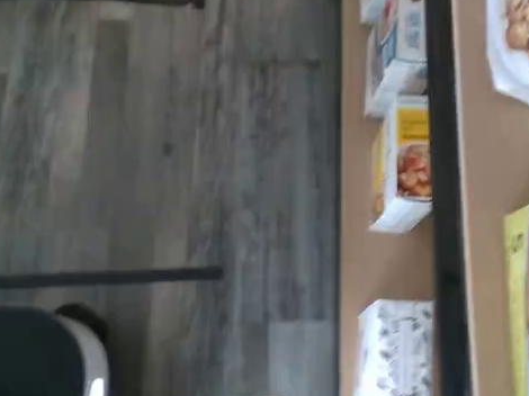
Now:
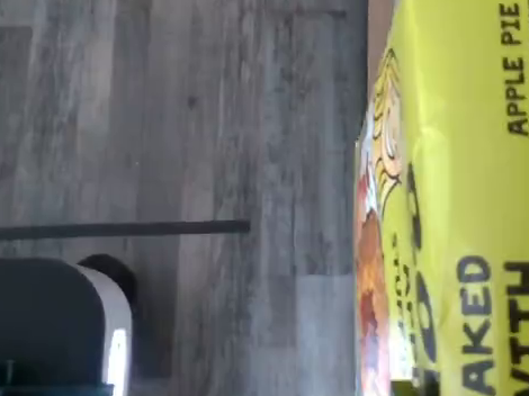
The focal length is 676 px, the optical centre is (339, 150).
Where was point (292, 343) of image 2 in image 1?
[263, 390]
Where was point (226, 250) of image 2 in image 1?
[199, 297]
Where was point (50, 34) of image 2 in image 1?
[24, 81]
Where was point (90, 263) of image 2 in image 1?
[68, 312]
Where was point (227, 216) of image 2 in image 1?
[201, 263]
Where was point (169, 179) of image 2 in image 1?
[143, 226]
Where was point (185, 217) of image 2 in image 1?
[158, 265]
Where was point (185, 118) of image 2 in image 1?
[160, 165]
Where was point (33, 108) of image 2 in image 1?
[5, 154]
